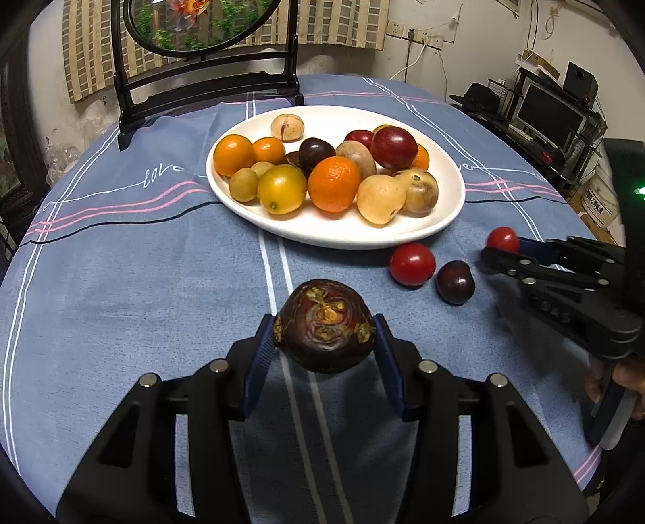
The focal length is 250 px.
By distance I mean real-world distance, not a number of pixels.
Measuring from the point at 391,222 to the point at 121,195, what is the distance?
11.56 inches

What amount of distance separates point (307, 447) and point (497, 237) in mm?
197

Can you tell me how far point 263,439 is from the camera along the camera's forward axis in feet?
0.33

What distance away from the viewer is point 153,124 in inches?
13.82

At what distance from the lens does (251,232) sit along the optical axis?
178 millimetres

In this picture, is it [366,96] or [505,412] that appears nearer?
[505,412]

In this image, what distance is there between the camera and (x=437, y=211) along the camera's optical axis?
0.20 m

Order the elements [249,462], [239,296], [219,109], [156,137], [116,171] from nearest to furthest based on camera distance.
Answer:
1. [249,462]
2. [239,296]
3. [116,171]
4. [156,137]
5. [219,109]

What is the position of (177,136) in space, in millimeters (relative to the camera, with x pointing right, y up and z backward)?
(-220, 181, -297)

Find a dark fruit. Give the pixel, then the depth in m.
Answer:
(324, 324), 0.102 m

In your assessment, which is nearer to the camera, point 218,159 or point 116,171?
point 218,159

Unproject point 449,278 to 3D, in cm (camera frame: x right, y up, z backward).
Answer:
(8.8, -1.6, -15.4)

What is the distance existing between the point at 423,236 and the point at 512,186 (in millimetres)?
251

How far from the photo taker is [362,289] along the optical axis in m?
0.17

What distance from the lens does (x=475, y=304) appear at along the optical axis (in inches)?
6.34

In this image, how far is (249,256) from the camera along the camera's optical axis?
0.17 metres

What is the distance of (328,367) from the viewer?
98mm

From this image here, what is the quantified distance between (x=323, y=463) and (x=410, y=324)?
10.1 cm
